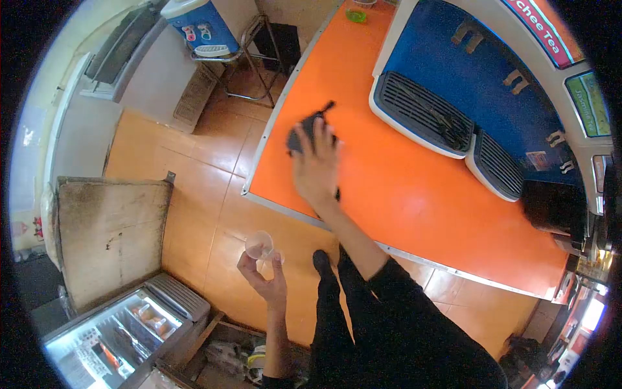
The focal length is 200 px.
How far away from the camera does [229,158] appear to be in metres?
1.23

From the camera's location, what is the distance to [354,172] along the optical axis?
1.350 ft

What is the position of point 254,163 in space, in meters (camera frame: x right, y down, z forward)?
(-0.134, -0.085, 0.424)

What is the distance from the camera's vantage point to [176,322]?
0.89 metres

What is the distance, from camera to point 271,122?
1.365 ft

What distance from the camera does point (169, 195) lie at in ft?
4.04

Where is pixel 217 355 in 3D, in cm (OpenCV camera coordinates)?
(-71.1, 112.6, 99.8)

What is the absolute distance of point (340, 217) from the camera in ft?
1.23

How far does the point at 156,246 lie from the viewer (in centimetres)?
115.3

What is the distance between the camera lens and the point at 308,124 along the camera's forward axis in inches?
15.87

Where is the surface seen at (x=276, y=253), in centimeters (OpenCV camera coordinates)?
(-7.6, 10.5, 38.7)

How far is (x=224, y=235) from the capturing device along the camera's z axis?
1264mm
